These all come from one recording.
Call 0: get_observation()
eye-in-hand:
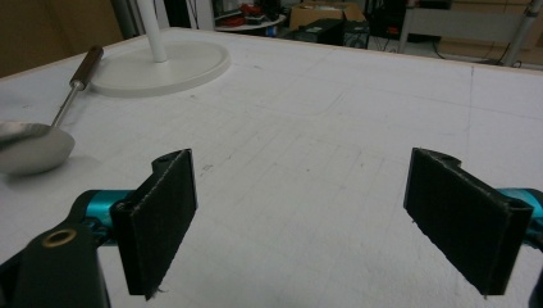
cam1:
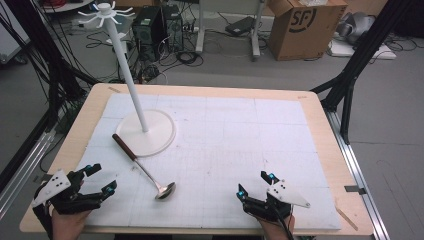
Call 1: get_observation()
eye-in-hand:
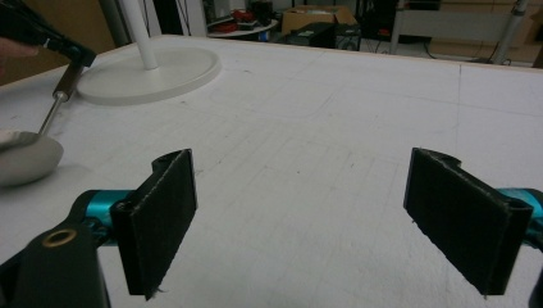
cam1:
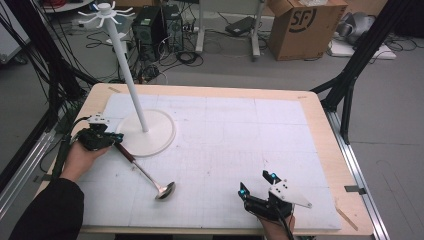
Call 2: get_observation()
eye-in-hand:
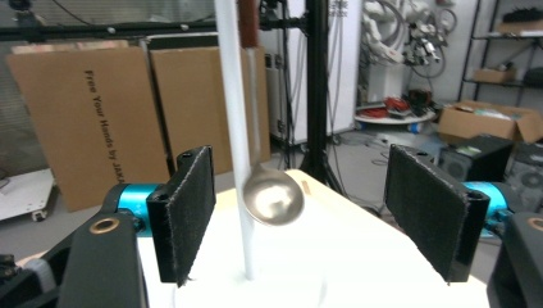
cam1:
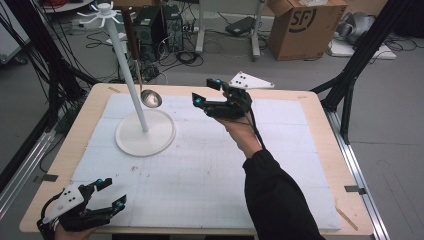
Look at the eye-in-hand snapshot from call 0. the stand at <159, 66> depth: 40.4 cm.
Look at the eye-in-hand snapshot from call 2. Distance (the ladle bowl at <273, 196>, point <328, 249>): 18.9 cm.
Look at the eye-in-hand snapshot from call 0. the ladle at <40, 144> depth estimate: 21.6 cm.
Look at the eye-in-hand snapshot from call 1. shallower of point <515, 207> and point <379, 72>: Point <515, 207>.
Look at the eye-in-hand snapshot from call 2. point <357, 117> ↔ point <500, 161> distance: 152.1 cm.
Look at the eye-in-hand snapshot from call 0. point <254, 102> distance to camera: 32.3 cm.
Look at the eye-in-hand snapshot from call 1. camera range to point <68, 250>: 5.2 cm.
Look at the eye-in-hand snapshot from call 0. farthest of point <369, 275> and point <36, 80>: Point <36, 80>.
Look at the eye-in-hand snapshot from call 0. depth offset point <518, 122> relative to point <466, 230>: 19.4 cm.
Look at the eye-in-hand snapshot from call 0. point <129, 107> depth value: 32.7 cm.
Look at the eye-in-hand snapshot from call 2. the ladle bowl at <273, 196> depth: 29.7 cm.
